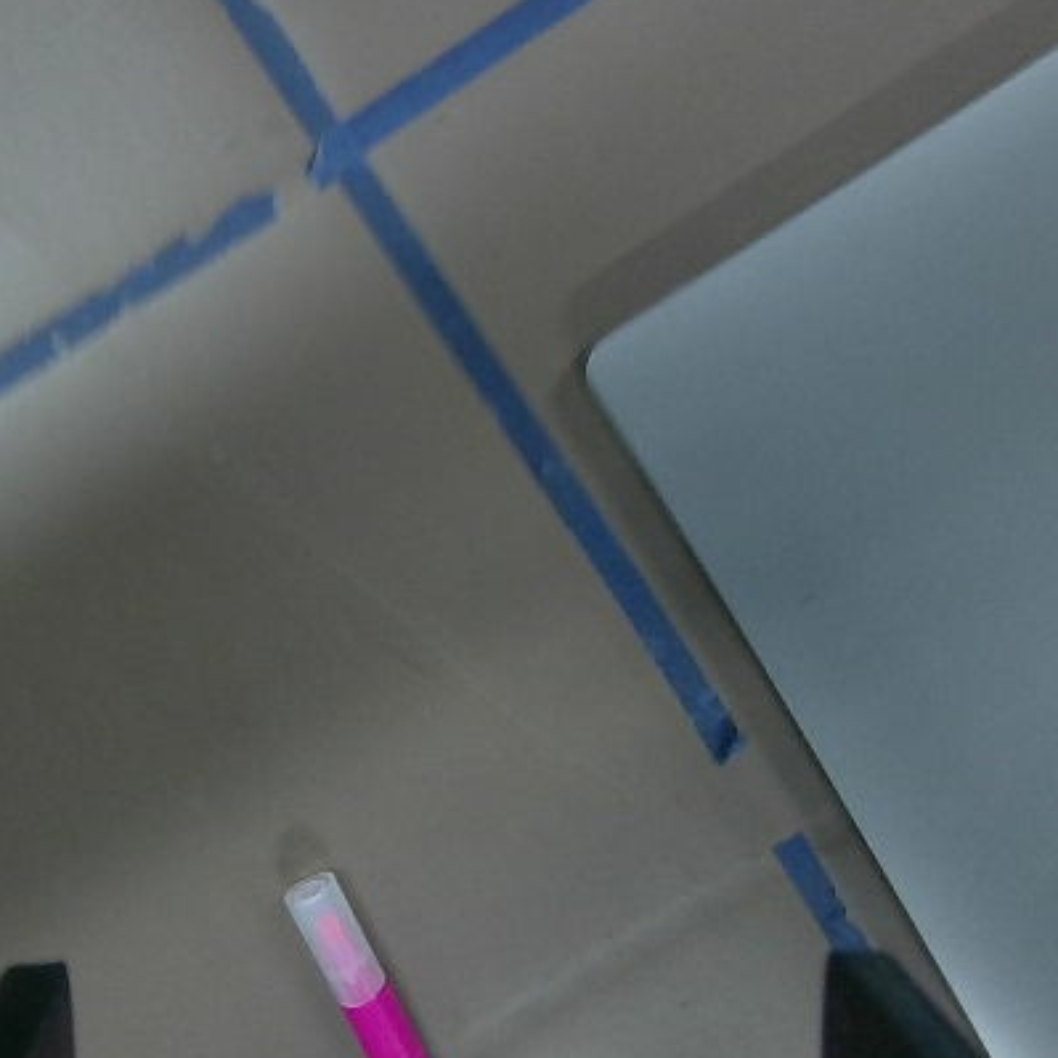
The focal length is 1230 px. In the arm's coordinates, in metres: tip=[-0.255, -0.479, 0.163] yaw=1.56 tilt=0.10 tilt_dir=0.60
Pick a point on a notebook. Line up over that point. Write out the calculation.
Notebook: at (921, 510)
Going straight down, the gripper lands at: (352, 636)
Error right in the image: about 0.149 m
Error up in the image: about 0.033 m
Image right, in the arm's axes = (cos(yaw), sin(yaw)) = (cos(1.56), sin(1.56)) = (0.011, 1.000)
Image up, in the arm's axes = (-sin(yaw), cos(yaw)) = (-1.000, 0.011)
Move = error right * image right + error up * image up = 0.149 * (0.011, 1.000) + 0.033 * (-1.000, 0.011) = (-0.031, 0.149) m
New position = tip + move = (-0.255, -0.479) + (-0.031, 0.149) = (-0.286, -0.330) m
Length of the move = sqrt((-0.031)^2 + 0.149^2) = 0.152 m
Lined up before moving (within 0.02 m)? 0.152 >= 0.02, so no
